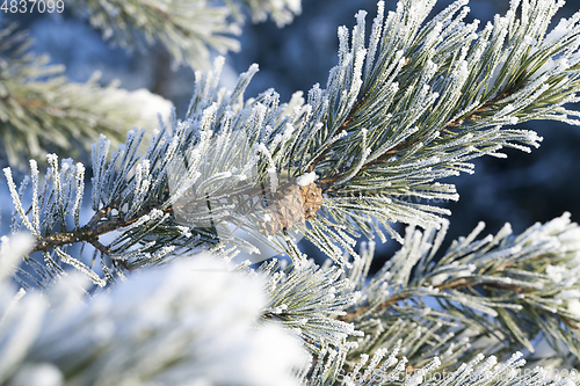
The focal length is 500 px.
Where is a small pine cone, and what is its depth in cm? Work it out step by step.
Pixel: (291, 208)
Opposite edges: (261, 230), (320, 189)
Apparent size = √((320 − 261)² + (230 − 189)²) = 72 px
Physical size ≈ 4.3 cm
Depth = focal length × physical size / apparent size = 500 × 4.3 / 72 = 29.9 cm
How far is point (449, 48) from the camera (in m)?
0.308
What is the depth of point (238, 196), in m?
0.307
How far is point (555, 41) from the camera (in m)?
0.294
